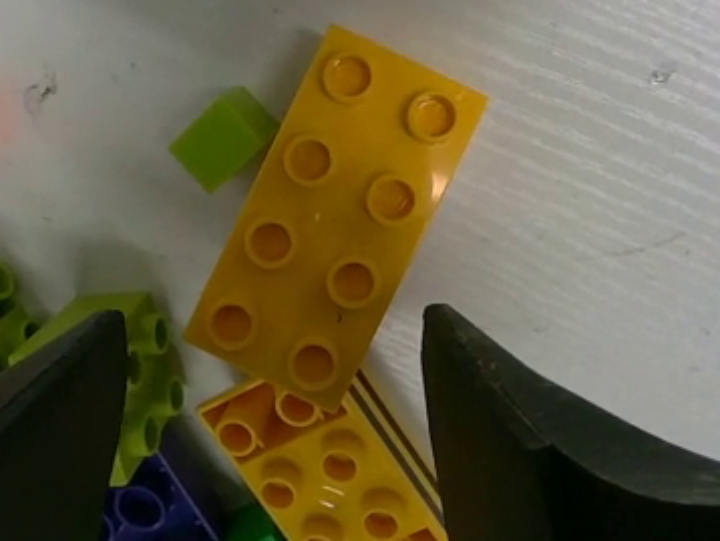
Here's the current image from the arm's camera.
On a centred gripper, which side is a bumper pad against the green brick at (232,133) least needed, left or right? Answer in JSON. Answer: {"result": "right"}
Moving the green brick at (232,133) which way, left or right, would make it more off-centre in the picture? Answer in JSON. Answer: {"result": "left"}
